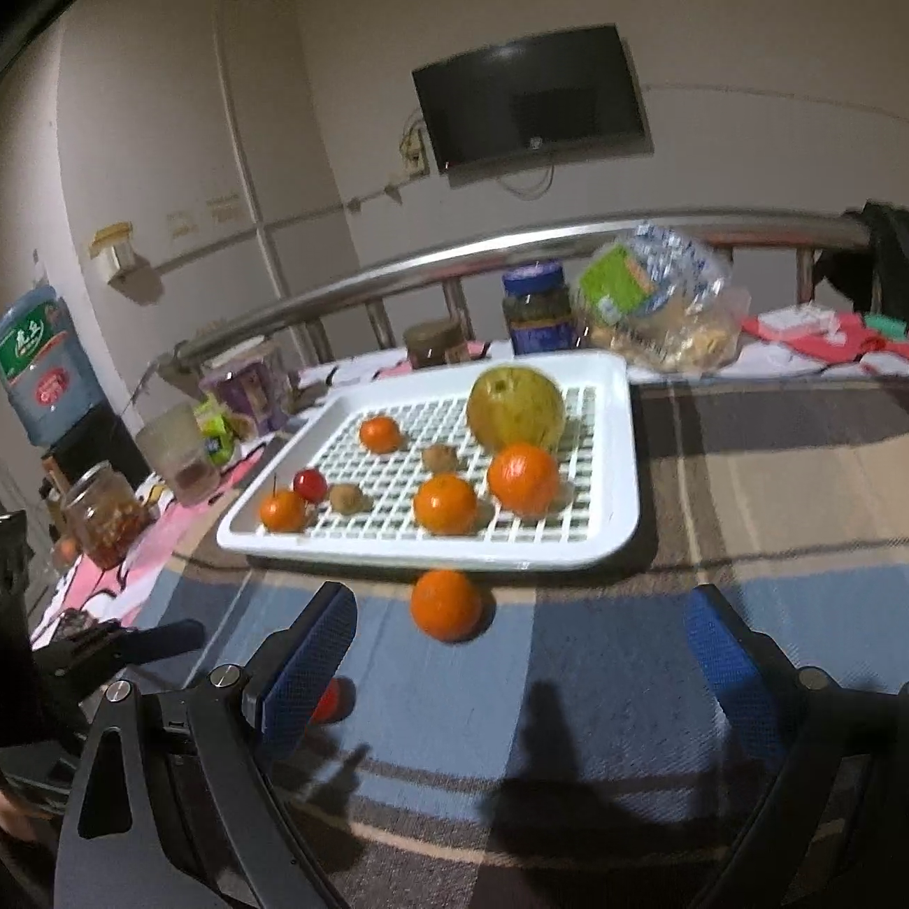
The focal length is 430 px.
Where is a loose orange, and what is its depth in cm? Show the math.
Pixel: (445, 605)
Opposite edges: (413, 584), (479, 627)
Span in pixels = √((479 − 413)² + (627 − 584)²) = 79 px
Real span ≈ 4.1 cm
Depth = focal length × real span / span in pixels = 430 × 4.1 / 79 = 22.3 cm
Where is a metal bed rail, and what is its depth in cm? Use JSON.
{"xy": [449, 259], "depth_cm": 58.1}
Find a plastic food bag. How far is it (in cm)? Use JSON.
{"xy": [659, 301], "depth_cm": 38.2}
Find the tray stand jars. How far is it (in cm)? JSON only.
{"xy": [536, 308], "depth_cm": 39.7}
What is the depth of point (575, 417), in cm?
35.5
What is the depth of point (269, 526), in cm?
28.7
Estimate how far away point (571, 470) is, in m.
0.298
